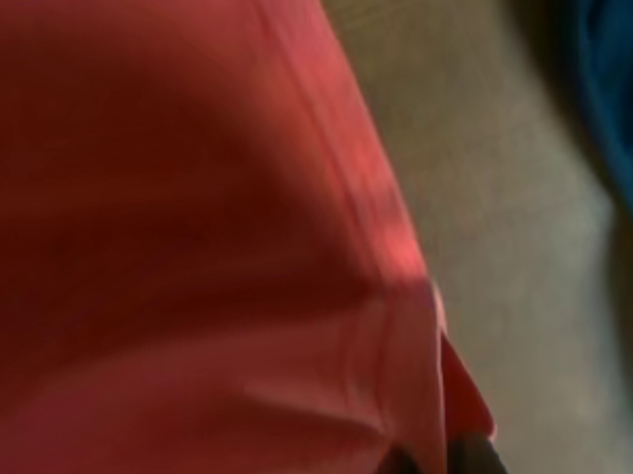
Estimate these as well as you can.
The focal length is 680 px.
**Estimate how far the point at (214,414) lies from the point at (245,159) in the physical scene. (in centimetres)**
7.9 centimetres

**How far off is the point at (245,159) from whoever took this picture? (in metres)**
0.209 metres

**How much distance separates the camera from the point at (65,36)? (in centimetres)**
20.6 centimetres

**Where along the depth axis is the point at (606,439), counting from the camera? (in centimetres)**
23.9 centimetres

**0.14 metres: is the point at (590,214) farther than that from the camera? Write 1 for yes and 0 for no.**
1

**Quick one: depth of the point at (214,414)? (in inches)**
8.7 inches

